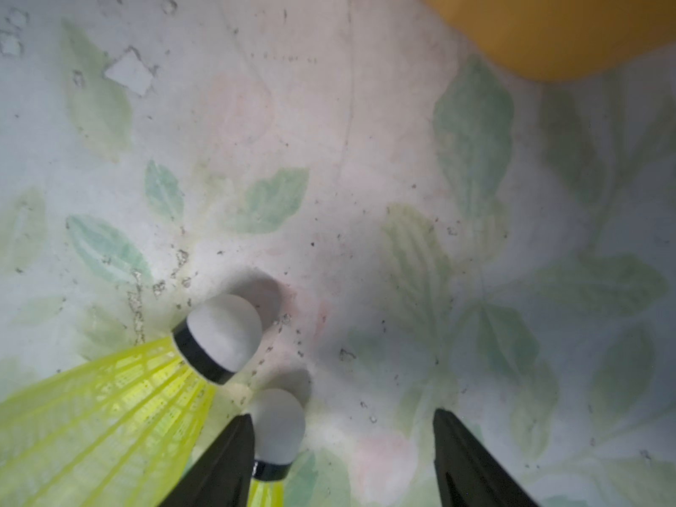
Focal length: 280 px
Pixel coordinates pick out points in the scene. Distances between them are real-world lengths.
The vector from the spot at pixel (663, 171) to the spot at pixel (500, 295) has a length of 76 millimeters.
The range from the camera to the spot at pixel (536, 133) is 112 millimeters.
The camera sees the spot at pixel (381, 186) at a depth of 114 millimeters.
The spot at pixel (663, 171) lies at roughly 115 millimeters from the camera.
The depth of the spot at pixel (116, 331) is 120 millimeters.
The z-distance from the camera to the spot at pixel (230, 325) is 103 millimeters.
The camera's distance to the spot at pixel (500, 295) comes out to 121 millimeters.
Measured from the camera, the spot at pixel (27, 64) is 105 millimeters away.
